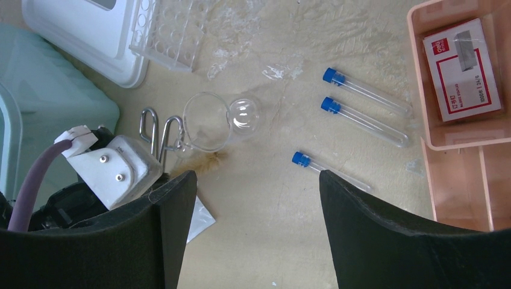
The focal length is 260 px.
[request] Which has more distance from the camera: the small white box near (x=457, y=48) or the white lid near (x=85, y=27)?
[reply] The white lid
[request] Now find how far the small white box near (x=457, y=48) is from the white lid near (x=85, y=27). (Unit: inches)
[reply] Approximately 17.9 in
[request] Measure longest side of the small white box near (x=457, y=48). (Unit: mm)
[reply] Approximately 68 mm
